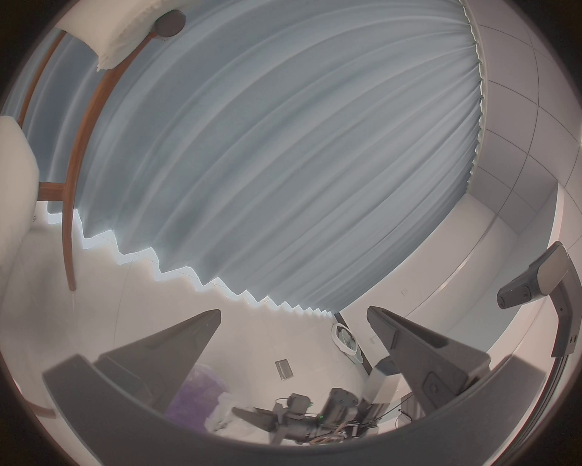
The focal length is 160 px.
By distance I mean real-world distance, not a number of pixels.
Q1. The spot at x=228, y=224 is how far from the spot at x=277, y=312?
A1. ~815 mm

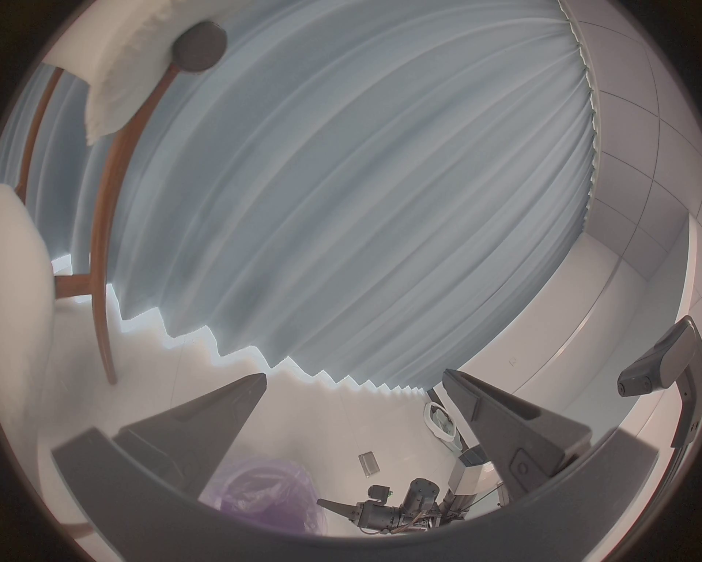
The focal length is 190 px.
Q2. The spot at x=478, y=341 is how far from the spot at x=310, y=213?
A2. ~1822 mm

